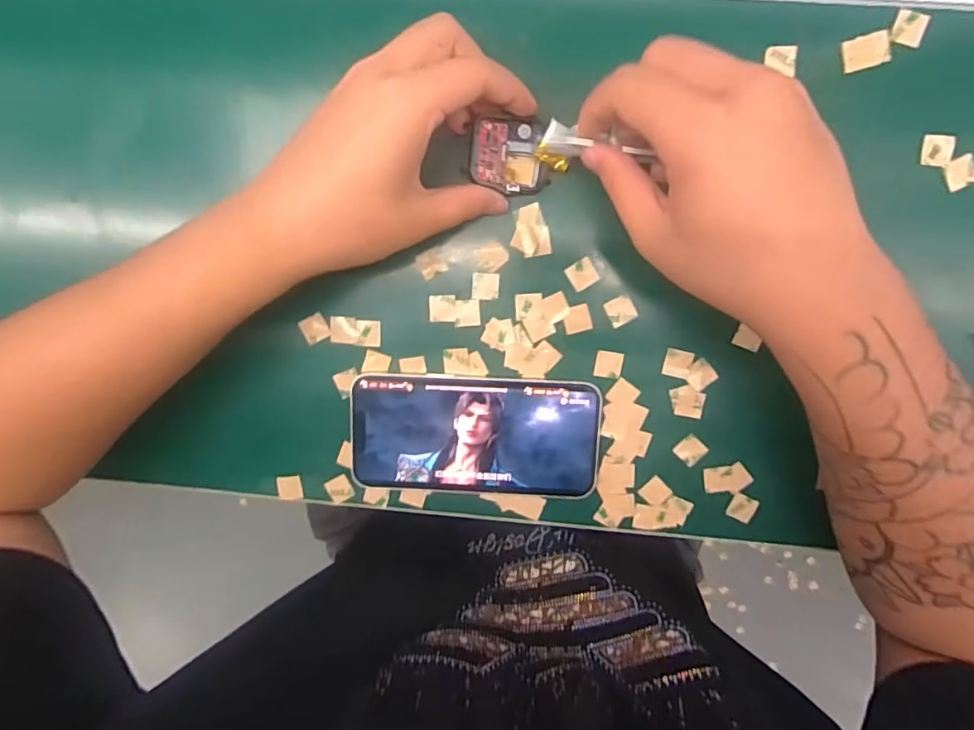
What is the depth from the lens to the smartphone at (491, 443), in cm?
31.5
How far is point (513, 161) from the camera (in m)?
0.274
